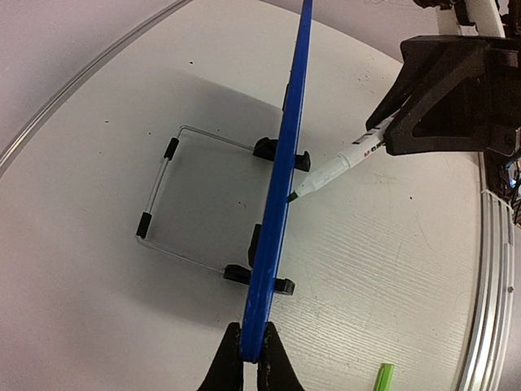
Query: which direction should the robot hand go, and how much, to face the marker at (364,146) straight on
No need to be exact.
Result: 5cm right / 5cm up
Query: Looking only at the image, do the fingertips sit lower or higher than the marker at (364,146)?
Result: lower
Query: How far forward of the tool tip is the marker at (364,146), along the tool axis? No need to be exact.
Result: 6cm
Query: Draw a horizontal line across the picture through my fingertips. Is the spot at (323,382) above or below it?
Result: below
